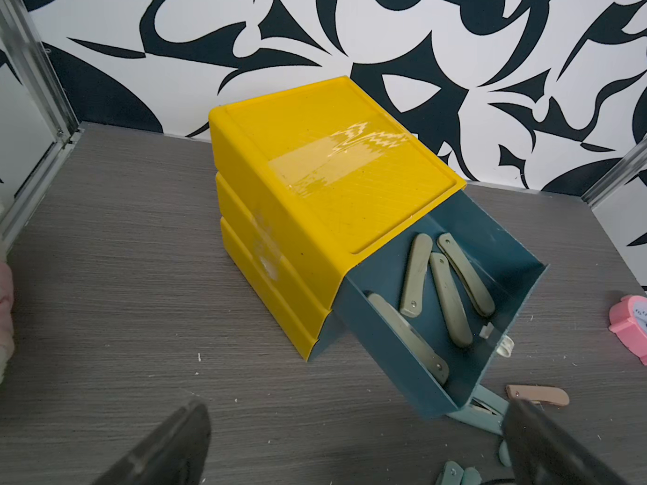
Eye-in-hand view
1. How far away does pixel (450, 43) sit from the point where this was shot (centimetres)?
51.9
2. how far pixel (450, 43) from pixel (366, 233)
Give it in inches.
17.5
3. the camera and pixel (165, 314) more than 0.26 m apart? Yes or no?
Yes
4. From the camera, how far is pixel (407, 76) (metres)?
0.560
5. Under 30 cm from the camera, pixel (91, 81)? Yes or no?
No
